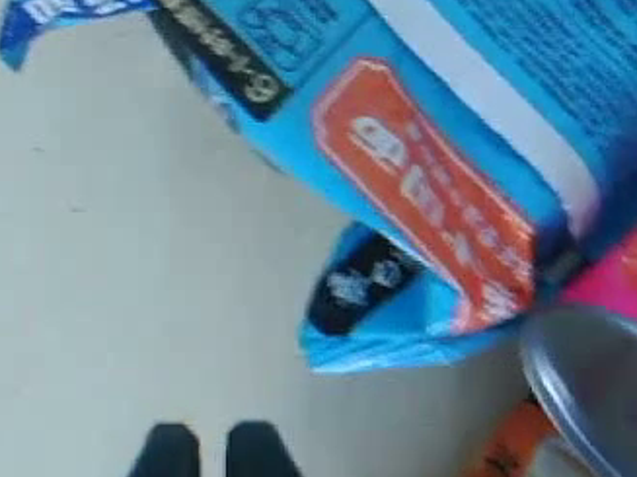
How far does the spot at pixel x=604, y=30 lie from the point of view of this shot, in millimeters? 220 millimeters.
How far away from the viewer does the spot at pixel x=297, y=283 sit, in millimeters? 261 millimeters.
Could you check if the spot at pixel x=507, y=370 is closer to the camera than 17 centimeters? No.
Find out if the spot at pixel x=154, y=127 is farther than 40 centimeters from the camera No.
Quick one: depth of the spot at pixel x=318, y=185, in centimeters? 18.6 centimeters.
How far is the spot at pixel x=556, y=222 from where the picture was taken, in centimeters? 21.1 centimeters.
